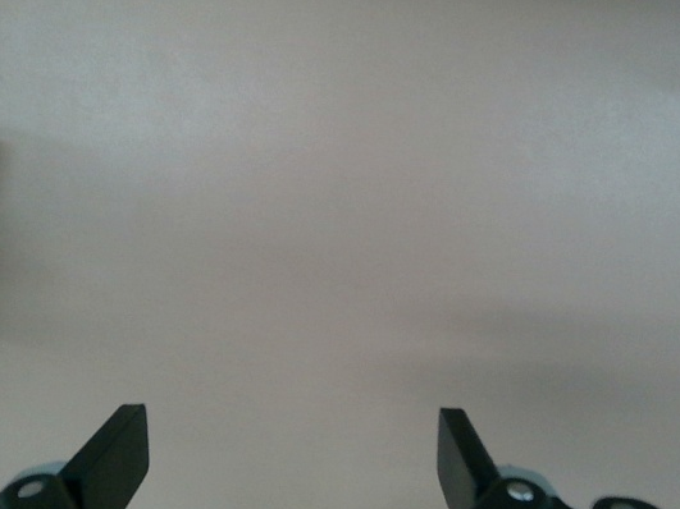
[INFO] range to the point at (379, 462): 615 mm
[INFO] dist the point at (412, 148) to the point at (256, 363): 314 mm
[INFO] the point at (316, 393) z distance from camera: 603 mm
